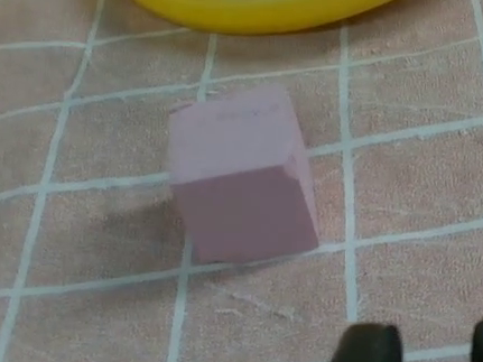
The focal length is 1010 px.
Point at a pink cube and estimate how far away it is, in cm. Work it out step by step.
Position in the image: (240, 179)
Edges: (221, 97), (261, 259)
Size in the image = √((261 − 221)² + (259 − 97)²) = 167 px
True size ≈ 4.7 cm
Distance from the camera = focal length × true size ÷ size in the image = 1010 × 4.7 ÷ 167 = 28.4 cm
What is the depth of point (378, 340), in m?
0.108
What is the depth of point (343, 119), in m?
0.321
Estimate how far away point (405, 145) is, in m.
0.311
